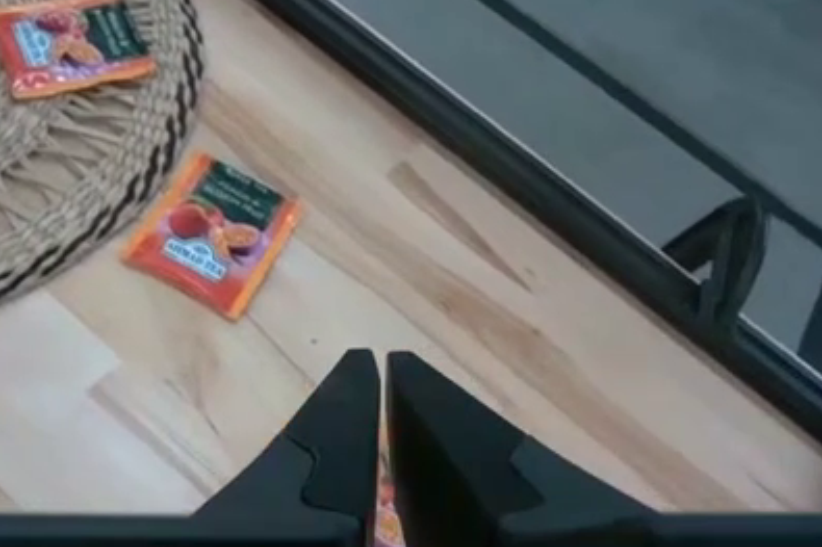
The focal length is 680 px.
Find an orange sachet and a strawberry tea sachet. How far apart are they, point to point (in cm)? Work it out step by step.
Orange sachet: pixel (215, 231), depth ~ 34.2 cm
Strawberry tea sachet: pixel (71, 46), depth ~ 36.5 cm
Difference across the image ~ 13.0 cm
Depth difference = 36.5 - 34.2 = 2.3 cm
Distance = sqrt(difference across the image**2 + depth difference**2) = sqrt(13.0**2 + 2.3**2) = 13.2 cm
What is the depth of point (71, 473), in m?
0.278
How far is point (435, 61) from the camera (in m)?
1.779
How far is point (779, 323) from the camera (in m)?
1.631
